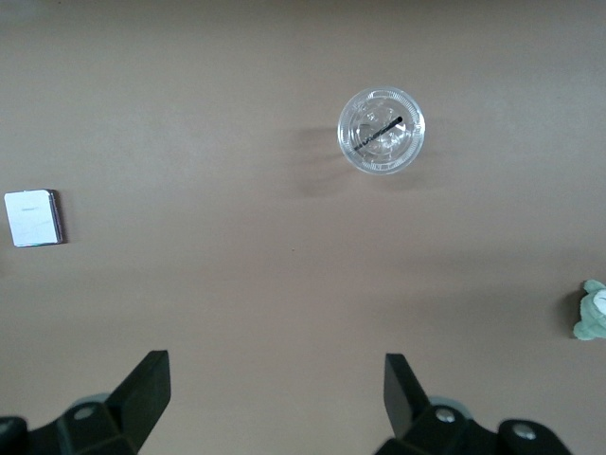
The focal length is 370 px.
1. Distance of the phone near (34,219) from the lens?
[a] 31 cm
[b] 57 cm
[b]
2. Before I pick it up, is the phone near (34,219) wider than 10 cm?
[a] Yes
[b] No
[b]
